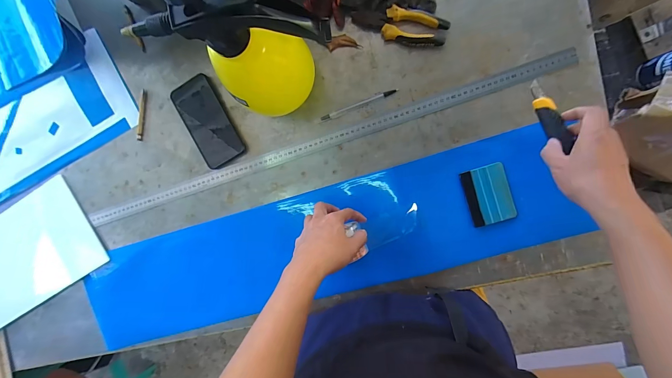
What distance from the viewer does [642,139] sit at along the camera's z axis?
56.4cm

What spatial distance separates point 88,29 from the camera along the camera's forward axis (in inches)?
22.58

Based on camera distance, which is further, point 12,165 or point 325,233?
point 12,165

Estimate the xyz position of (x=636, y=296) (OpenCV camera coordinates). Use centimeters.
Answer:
(31.5, 11.3, 32.3)

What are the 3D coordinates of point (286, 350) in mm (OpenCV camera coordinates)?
(-53, 176, 334)

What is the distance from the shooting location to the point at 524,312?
1.26m

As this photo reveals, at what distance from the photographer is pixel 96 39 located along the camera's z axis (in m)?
0.58

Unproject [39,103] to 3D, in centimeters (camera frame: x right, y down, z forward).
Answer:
(-57.5, -16.7, 59.7)

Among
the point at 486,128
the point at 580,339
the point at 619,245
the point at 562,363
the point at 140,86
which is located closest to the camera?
the point at 619,245

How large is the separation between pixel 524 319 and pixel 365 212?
43.99 inches

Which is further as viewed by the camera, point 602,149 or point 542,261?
point 542,261

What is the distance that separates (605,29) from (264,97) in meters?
0.70

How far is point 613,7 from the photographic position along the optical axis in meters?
1.11

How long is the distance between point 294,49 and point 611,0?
1.34 meters

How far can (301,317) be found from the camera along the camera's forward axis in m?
0.36

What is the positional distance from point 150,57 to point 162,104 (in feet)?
0.30

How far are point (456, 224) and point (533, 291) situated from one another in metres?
0.98

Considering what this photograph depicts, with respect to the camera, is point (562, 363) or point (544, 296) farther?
point (544, 296)

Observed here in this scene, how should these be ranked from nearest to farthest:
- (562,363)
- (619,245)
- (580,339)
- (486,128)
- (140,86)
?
(619,245) < (486,128) < (140,86) < (562,363) < (580,339)

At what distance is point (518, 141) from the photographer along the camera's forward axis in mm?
502

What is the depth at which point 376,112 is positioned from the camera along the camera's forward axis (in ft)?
1.78

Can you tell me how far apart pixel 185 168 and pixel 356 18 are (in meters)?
0.42

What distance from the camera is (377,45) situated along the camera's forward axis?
532 mm
